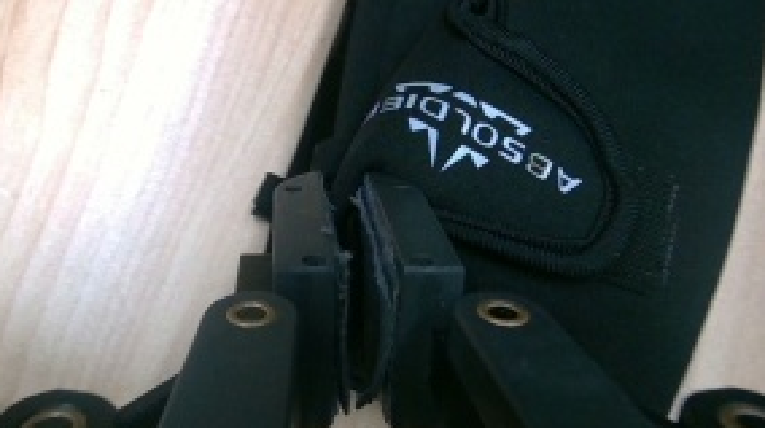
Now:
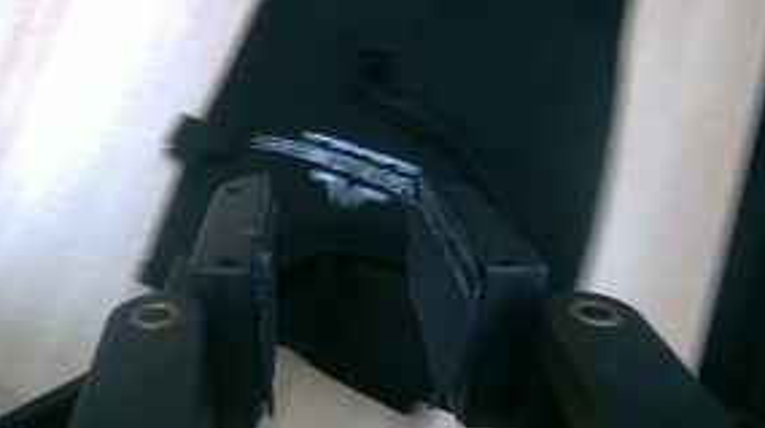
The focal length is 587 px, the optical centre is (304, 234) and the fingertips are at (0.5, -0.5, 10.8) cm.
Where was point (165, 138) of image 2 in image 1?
[243, 196]
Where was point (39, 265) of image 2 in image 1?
[118, 321]
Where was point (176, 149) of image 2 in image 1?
[258, 208]
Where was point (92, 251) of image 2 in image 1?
[170, 306]
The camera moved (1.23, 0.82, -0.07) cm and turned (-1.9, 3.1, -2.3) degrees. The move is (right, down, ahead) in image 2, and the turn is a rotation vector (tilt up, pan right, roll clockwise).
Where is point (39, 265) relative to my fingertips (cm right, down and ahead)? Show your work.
Same point in image 1: (118, 321)
Lens distortion: small
Corrected for the turn = (118, 321) rotated by (1.9, -3.1, 2.3) degrees = (80, 294)
Shift in x = 80 - 39 = 41 px
Pixels from centre = 80 - 304 = -224 px
Depth = (focal length * move right - pixels from centre * move ahead) / shift = (587 * 1.23 - (-224) * (-0.07)) / 41 = (722.01 - 15.68) / 41 = 706.33 / 41 = 17.2 cm
Right of the camera = (x - centre x) * depth / focal length = (39 - 304) * 17.2 / 587 = -7.8 cm
Down from the camera = (y - centre y) * depth / focal length = (265 - 234) * 17.2 / 587 = 0.9 cm
Offset = (right, down, depth) - fingertips = (-7.8, 0.9, 17.2) - (0.5, -0.5, 10.8) = (-8.3, 1.4, 6.4) cm
Between the fingers? no
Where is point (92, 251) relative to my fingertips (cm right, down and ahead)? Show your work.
Same point in image 1: (170, 306)
Lens distortion: small
Corrected for the turn = (170, 306) rotated by (1.9, -3.1, 2.3) degrees = (134, 281)
Shift in x = 134 - 92 = 42 px
Pixels from centre = 134 - 304 = -170 px
Depth = (focal length * move right - pixels from centre * move ahead) / shift = (587 * 1.23 - (-170) * (-0.07)) / 42 = (722.01 - 11.9) / 42 = 710.11 / 42 = 16.9 cm
Right of the camera = (x - centre x) * depth / focal length = (92 - 304) * 16.9 / 587 = -6.1 cm
Down from the camera = (y - centre y) * depth / focal length = (251 - 234) * 16.9 / 587 = 0.5 cm
Offset = (right, down, depth) - fingertips = (-6.1, 0.5, 16.9) - (0.5, -0.5, 10.8) = (-6.6, 1.0, 6.1) cm
Between the fingers? no
